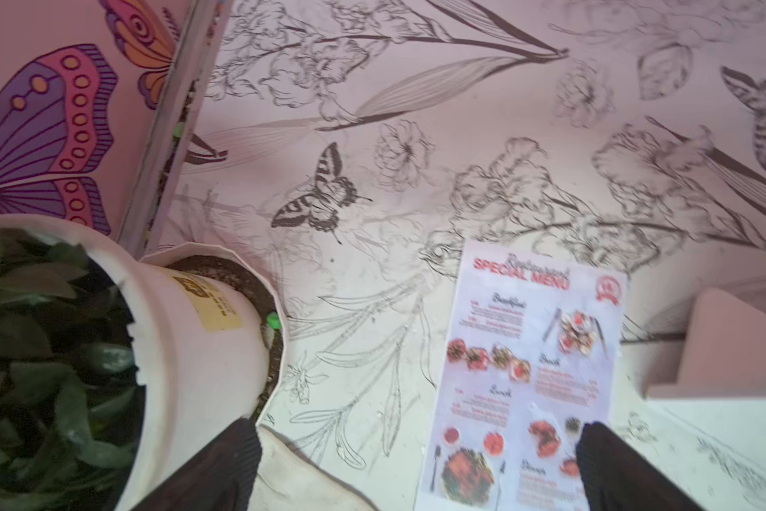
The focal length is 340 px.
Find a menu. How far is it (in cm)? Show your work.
Position in the image: (537, 309)
Edge pixels: (440, 381), (607, 413)
Span in pixels = √((607 - 440)² + (413 - 381)²) = 170 px
True span ≈ 13.6 cm
Depth = focal length × true span / span in pixels = 340 × 13.6 / 170 = 27.2 cm
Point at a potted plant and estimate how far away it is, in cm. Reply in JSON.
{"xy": [112, 354], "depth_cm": 14.9}
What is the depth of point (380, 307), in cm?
28.8
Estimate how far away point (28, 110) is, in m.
0.267
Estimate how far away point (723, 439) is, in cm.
24.4
